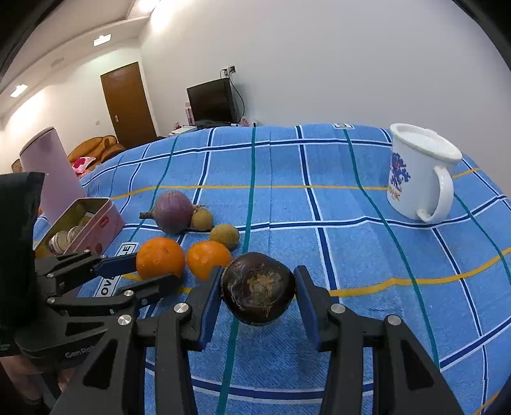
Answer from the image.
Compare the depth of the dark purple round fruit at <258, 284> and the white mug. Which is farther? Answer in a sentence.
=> Of the dark purple round fruit at <258, 284> and the white mug, the one sitting further away is the white mug.
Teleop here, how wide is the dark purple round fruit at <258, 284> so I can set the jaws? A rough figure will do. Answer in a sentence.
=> A grasp on the dark purple round fruit at <258, 284> requires a jaw opening of about 41mm.
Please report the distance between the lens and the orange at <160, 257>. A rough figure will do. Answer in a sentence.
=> By my estimate, the orange at <160, 257> is 144mm from the camera.
